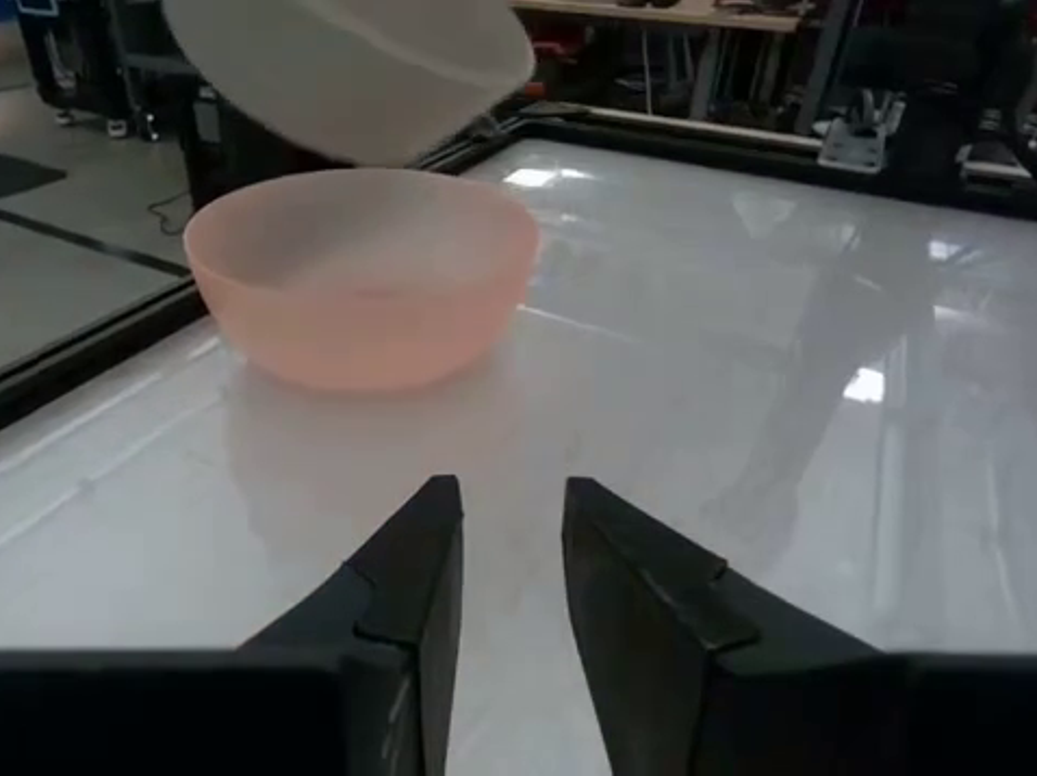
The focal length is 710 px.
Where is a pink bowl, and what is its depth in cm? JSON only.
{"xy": [363, 274], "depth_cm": 42.8}
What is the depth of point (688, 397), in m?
0.354
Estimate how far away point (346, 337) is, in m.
0.312
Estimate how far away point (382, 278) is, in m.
0.432
